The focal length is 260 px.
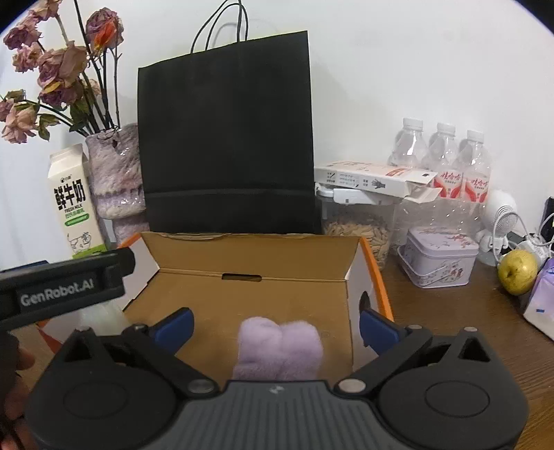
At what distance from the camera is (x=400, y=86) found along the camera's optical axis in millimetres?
314

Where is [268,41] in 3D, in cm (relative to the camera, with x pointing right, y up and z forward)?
(-1.0, 24.2, 22.6)

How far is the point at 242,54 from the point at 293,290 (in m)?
0.309

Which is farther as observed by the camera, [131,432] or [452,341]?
[452,341]

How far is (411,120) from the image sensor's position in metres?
0.314

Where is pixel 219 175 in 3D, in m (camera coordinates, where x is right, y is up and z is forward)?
(-0.075, 0.096, 0.319)

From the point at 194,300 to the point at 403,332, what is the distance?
28.4 centimetres

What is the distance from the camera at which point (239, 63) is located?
0.248m

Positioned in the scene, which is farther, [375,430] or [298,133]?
[298,133]

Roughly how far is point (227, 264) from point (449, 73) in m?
0.483

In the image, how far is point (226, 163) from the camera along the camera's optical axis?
31.0cm

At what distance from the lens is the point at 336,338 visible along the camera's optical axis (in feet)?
0.843

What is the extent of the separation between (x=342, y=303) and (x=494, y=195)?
0.348 metres

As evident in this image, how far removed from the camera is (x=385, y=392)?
51 millimetres

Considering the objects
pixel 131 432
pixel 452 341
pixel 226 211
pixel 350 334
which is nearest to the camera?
pixel 131 432

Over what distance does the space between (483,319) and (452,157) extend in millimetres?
261

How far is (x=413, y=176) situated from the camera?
26.7 cm

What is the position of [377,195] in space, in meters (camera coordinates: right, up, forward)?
(0.123, 0.066, 0.294)

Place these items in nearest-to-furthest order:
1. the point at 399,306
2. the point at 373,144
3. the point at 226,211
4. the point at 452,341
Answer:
1. the point at 452,341
2. the point at 399,306
3. the point at 226,211
4. the point at 373,144

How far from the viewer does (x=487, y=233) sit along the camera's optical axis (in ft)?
1.120

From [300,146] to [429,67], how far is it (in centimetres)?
28.4

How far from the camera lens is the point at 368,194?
0.296 meters

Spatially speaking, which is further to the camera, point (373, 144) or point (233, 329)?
point (373, 144)
